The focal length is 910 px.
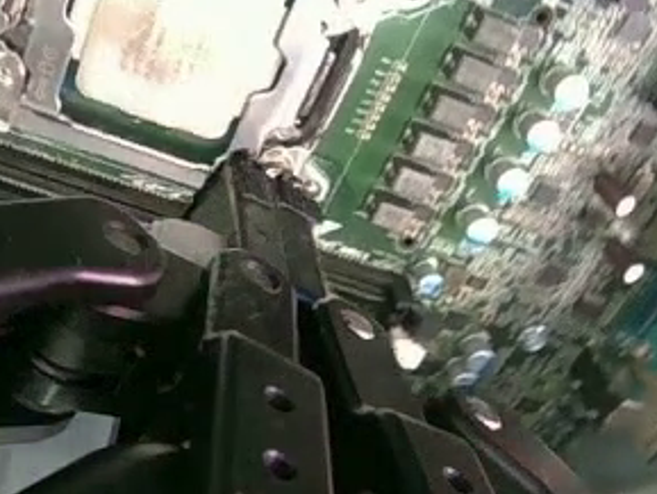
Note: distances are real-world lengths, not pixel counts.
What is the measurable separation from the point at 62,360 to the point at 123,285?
11 mm

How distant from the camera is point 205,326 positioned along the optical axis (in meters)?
0.103

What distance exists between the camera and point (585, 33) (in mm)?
225

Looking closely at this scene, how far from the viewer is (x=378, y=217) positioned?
9.32 inches

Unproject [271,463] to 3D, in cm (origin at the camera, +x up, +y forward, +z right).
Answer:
(-2.0, 8.2, -0.5)

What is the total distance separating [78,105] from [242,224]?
91 millimetres

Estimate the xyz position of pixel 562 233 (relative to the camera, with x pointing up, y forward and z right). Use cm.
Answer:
(0.4, 25.5, 6.2)

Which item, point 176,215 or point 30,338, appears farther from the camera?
point 176,215

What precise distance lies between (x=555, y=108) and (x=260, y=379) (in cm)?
16.2

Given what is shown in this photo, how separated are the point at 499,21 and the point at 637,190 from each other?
0.063 metres

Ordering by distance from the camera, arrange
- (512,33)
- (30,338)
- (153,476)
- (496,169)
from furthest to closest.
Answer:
1. (496,169)
2. (512,33)
3. (30,338)
4. (153,476)

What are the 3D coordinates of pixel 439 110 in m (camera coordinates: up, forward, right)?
(0.033, 0.223, 0.026)

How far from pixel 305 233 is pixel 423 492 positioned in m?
0.064

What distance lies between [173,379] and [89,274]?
18 millimetres

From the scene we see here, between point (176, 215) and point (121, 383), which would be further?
point (176, 215)

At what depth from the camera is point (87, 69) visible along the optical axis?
0.203 meters

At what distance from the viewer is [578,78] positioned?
223 millimetres

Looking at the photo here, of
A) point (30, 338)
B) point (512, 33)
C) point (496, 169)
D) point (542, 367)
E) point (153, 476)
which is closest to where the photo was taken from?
point (153, 476)

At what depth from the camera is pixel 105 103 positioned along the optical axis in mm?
211

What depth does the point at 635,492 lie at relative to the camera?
0.244 m

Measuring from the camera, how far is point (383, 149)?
0.767 feet

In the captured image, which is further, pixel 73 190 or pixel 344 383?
pixel 73 190

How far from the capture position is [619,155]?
9.60 inches
